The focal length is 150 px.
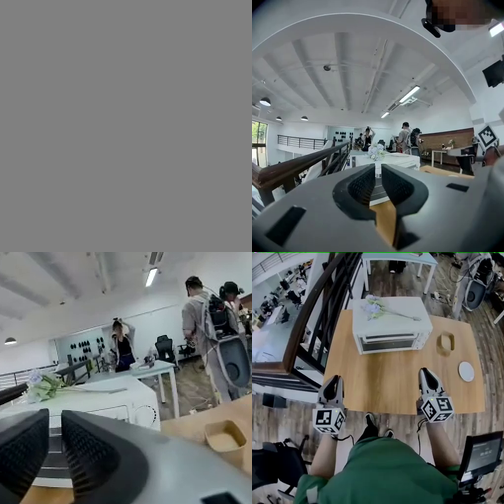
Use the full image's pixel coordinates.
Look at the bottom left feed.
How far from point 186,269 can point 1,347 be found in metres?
8.474

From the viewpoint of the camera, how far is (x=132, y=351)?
9.326 feet

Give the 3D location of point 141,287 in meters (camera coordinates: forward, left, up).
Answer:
(5.610, -0.883, 3.498)

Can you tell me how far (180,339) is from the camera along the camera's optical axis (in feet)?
20.505

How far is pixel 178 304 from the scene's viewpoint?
585.7cm

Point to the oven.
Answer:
[115,403]

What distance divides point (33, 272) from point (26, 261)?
0.572 meters

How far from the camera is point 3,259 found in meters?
1.794

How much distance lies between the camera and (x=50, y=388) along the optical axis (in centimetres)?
42.1

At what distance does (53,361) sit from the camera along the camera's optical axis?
5.976 metres

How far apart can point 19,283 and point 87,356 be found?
4.241 meters

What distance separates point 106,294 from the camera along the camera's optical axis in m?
5.584

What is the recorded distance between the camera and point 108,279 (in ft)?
14.274

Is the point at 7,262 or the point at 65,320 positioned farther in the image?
the point at 65,320

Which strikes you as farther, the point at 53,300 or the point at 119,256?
the point at 53,300

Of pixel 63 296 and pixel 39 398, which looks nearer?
pixel 39 398

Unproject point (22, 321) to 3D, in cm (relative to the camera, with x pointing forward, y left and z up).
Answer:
(519.9, 449.0, 244.7)

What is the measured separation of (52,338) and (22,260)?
150.30 inches
